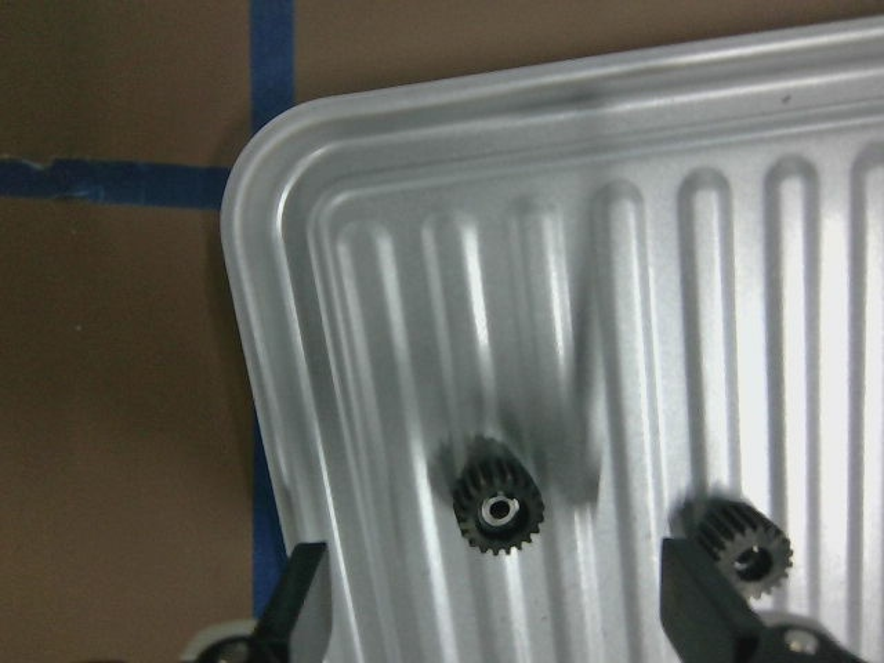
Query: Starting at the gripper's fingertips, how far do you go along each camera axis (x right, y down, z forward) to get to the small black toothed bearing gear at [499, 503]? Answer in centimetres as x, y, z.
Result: (0.2, -1.4, 0.2)
